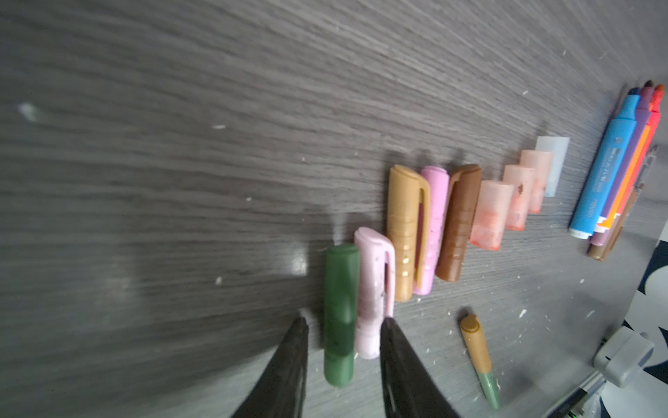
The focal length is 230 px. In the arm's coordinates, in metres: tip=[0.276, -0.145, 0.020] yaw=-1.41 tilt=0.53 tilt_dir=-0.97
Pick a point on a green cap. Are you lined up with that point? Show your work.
Green cap: at (342, 260)
Where the gripper would land: (340, 334)
Error right in the picture: about 0.001 m
Error up in the picture: about 0.030 m
Picture right, in the arm's axes = (cos(yaw), sin(yaw)) = (cos(-1.41), sin(-1.41)) = (0.160, -0.987)
Picture up, in the arm's axes = (-sin(yaw), cos(yaw)) = (0.987, 0.160)
Move = error right * picture right + error up * picture up = 0.001 * (0.160, -0.987) + 0.030 * (0.987, 0.160) = (0.030, 0.004) m
Goal = tip + move = (0.276, -0.145) + (0.030, 0.004) = (0.306, -0.141) m
Distance to move = sqrt(0.030^2 + 0.004^2) = 0.030 m
Lined up (within 0.02 m)? 0.030 >= 0.02, so no
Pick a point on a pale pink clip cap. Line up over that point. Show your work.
Pale pink clip cap: at (376, 248)
Where the gripper would land: (340, 334)
Error right in the picture: about 0.015 m
Error up in the picture: about 0.032 m
Picture right, in the arm's axes = (cos(yaw), sin(yaw)) = (cos(-1.41), sin(-1.41)) = (0.160, -0.987)
Picture up, in the arm's axes = (-sin(yaw), cos(yaw)) = (0.987, 0.160)
Move = error right * picture right + error up * picture up = 0.015 * (0.160, -0.987) + 0.032 * (0.987, 0.160) = (0.034, -0.010) m
Goal = tip + move = (0.276, -0.145) + (0.034, -0.010) = (0.310, -0.155) m
Distance to move = sqrt(0.034^2 + (-0.010)^2) = 0.035 m
Lined up to begin with (within 0.02 m)? 0.035 >= 0.02, so no
